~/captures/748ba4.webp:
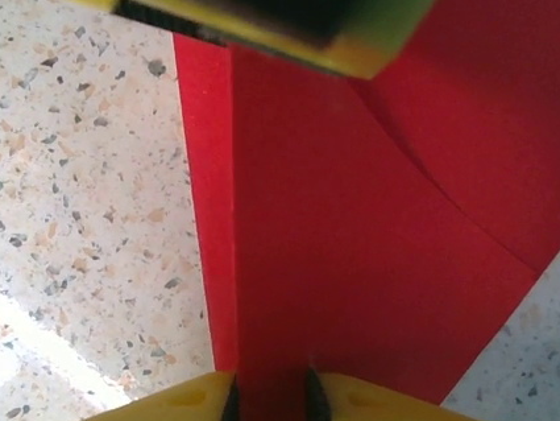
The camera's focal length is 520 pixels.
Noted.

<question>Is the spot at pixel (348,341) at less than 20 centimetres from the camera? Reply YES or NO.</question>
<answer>YES</answer>
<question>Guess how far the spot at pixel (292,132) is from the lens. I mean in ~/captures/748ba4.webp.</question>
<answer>9.4 centimetres</answer>
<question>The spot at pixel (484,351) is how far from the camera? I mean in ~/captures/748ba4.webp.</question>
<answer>10.6 centimetres</answer>
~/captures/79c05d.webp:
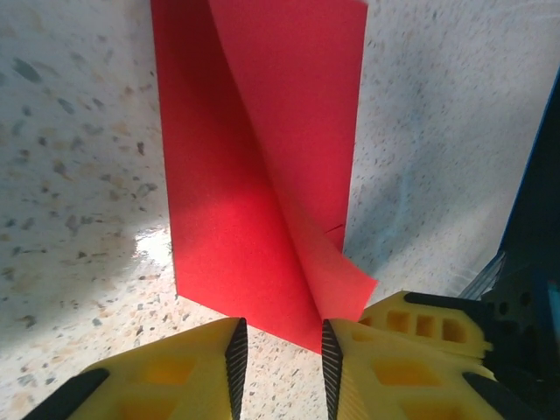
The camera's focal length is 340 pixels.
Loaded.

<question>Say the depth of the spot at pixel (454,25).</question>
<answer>20.0 centimetres</answer>
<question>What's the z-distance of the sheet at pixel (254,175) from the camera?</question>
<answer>12.4 centimetres</answer>
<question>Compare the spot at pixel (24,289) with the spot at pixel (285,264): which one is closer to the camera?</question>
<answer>the spot at pixel (24,289)</answer>
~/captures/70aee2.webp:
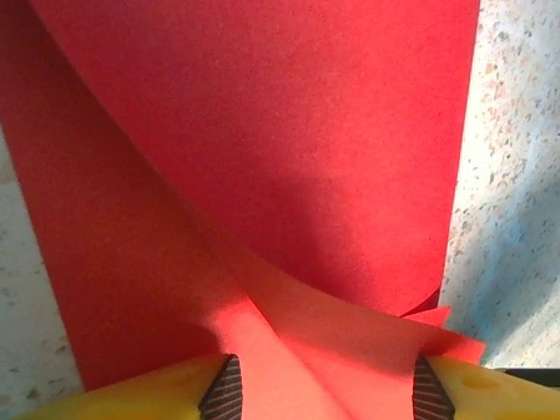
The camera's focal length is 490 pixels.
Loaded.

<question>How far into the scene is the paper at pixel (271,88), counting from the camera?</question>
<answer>7.8 centimetres</answer>
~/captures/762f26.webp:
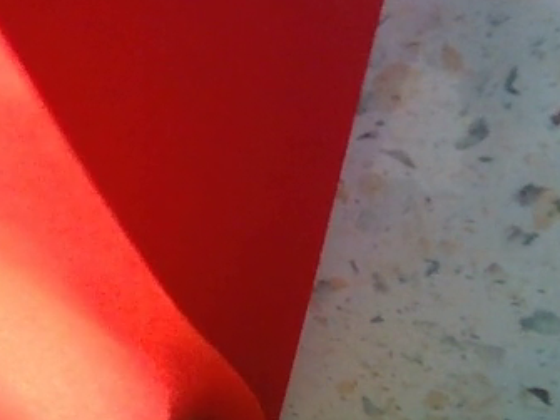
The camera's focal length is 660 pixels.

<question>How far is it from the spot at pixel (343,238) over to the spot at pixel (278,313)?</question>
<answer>1.3 centimetres</answer>
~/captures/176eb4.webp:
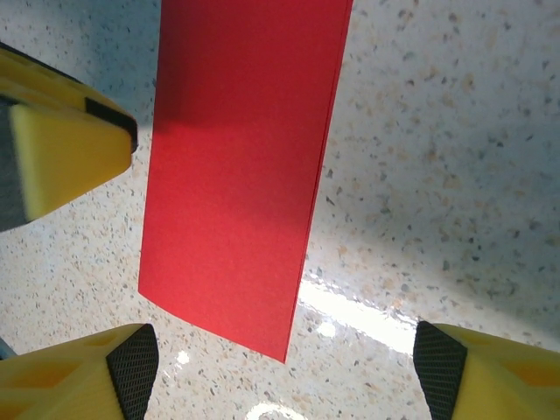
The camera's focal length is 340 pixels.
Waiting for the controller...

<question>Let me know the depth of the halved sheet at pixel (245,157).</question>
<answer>14.7 centimetres</answer>
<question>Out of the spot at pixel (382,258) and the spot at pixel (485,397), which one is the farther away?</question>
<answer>the spot at pixel (382,258)</answer>
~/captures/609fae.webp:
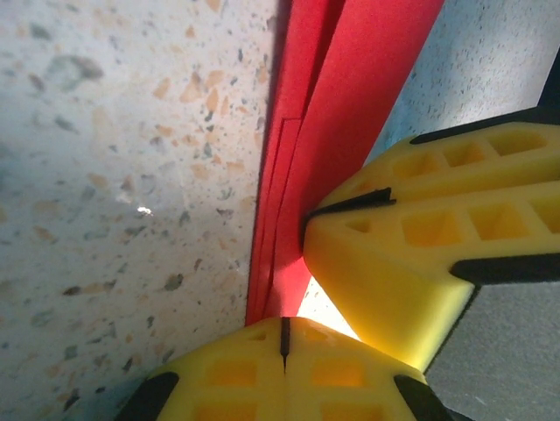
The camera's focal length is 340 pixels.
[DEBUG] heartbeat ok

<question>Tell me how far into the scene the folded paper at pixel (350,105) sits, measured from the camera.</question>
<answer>8.0 centimetres</answer>
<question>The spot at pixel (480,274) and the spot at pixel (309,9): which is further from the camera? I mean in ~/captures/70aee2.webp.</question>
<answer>the spot at pixel (480,274)</answer>
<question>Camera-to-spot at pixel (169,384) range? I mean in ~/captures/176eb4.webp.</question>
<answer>19.8 centimetres</answer>
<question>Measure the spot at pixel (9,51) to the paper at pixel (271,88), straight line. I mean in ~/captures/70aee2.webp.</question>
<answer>3.6 centimetres</answer>
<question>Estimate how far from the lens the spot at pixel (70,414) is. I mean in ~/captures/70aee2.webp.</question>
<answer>7.0 centimetres</answer>
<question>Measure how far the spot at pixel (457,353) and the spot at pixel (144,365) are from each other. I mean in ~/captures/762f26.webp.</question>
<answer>4.0 centimetres</answer>
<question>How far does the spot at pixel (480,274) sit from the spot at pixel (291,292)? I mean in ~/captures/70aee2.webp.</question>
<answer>9.3 centimetres</answer>
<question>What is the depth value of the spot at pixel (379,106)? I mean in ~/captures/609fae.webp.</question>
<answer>9.0 centimetres</answer>
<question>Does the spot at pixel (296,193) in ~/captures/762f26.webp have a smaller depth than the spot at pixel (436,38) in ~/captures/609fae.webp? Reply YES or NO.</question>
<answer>YES</answer>
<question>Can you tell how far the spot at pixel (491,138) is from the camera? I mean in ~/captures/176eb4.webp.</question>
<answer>10.0 centimetres</answer>
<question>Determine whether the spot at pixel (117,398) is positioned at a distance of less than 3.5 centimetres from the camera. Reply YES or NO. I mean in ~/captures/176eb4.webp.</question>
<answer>NO</answer>
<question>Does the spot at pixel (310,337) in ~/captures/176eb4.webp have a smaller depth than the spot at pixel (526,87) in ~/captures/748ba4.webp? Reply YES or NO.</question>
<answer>NO</answer>
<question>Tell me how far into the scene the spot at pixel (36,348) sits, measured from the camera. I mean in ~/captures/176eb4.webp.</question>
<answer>29.0 centimetres</answer>
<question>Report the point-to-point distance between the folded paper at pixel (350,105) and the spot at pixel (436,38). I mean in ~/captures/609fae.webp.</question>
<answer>6.1 centimetres</answer>
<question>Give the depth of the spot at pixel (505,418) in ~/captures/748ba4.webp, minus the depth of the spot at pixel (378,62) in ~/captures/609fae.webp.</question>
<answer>2.5 centimetres</answer>
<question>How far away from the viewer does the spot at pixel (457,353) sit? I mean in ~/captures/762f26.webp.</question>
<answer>7.5 centimetres</answer>
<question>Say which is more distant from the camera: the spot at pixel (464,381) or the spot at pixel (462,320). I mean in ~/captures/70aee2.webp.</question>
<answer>the spot at pixel (462,320)</answer>
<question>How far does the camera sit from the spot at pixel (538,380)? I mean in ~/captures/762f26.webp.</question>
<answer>7.3 centimetres</answer>
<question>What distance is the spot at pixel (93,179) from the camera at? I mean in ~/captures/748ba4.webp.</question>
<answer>10.7 centimetres</answer>
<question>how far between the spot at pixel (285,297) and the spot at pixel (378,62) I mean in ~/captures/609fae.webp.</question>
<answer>6.4 centimetres</answer>
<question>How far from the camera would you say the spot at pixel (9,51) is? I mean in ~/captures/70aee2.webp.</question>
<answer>5.6 centimetres</answer>
